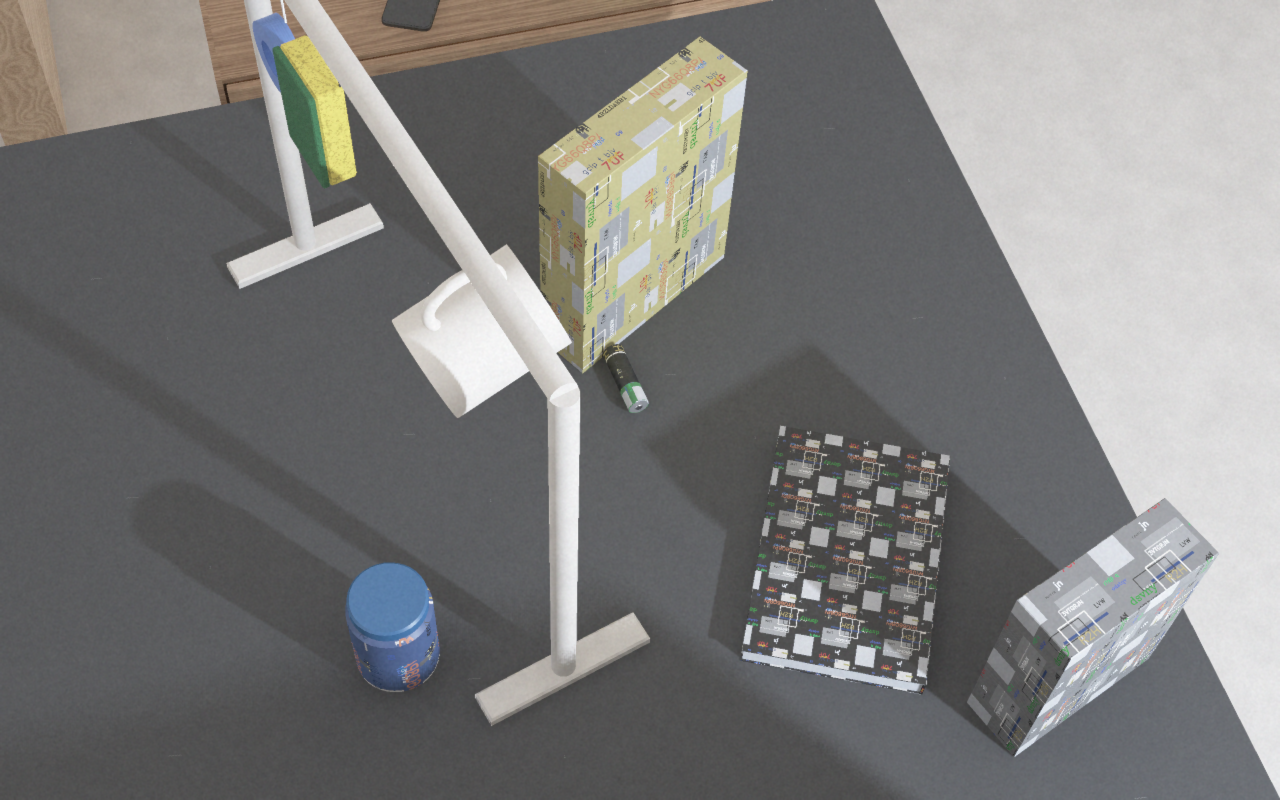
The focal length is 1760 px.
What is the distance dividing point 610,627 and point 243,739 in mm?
332

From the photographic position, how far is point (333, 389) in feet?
5.600

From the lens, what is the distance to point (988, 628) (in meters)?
1.594

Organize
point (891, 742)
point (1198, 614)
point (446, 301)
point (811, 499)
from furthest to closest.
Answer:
point (1198, 614) → point (811, 499) → point (891, 742) → point (446, 301)

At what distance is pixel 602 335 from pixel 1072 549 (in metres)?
0.489

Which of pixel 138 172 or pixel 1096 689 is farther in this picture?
pixel 138 172

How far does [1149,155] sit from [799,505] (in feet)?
5.715

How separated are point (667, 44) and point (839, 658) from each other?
2.524 ft

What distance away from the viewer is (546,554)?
1618 mm

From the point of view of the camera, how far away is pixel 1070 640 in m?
1.364

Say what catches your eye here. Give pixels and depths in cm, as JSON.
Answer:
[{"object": "mug", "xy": [473, 336], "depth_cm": 128.3}, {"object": "jar", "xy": [392, 627], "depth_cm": 144.5}]

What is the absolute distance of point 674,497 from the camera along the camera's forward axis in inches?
65.19

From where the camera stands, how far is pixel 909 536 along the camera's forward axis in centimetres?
161.8

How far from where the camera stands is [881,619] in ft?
5.156

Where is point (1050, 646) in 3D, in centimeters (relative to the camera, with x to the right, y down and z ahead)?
(32.1, 19.3, 137.4)

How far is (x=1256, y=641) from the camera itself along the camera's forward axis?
2602 millimetres

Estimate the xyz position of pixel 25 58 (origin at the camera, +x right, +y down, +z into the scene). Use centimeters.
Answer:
(-99.2, -55.1, 283.6)

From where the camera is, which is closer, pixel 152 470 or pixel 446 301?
pixel 446 301
